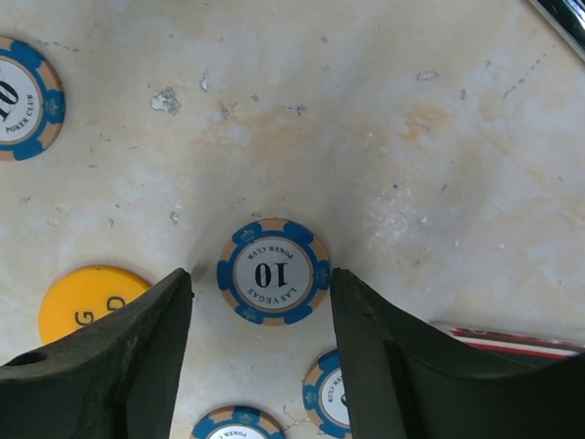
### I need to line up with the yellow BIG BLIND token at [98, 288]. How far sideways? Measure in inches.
Approximately 2.3 inches to the left.

